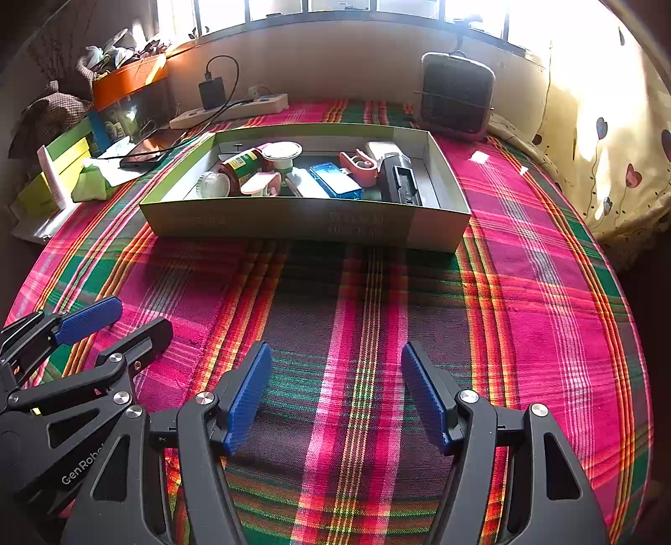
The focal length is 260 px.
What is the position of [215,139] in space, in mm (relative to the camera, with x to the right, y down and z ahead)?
(-138, -166, 246)

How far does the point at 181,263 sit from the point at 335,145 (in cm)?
19.2

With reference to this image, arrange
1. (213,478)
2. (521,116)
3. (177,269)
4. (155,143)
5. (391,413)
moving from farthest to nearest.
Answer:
(521,116)
(155,143)
(177,269)
(391,413)
(213,478)

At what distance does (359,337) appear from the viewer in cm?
13.1

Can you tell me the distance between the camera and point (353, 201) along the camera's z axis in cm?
14.2

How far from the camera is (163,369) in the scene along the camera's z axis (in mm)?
116

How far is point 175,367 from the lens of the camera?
0.118m

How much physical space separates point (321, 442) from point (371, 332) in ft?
0.201

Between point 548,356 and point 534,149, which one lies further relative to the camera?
point 534,149

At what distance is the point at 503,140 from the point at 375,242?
16.43 inches

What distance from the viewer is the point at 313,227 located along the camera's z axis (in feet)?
0.532

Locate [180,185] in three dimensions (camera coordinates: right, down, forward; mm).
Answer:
(-147, -92, 205)

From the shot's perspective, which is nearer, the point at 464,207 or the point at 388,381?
the point at 388,381

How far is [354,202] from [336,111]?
0.349m

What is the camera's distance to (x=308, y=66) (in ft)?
1.343

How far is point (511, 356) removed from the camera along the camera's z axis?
117 mm

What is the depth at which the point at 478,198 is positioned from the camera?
21.2cm

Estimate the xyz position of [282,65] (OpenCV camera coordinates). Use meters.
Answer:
(-0.112, -0.473, 0.411)

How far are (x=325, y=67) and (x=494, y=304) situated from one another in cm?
55.1

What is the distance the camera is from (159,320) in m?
0.117

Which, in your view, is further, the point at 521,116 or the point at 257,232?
the point at 521,116

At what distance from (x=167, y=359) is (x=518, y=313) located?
0.706 feet

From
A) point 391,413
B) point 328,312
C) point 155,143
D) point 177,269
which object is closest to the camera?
point 391,413
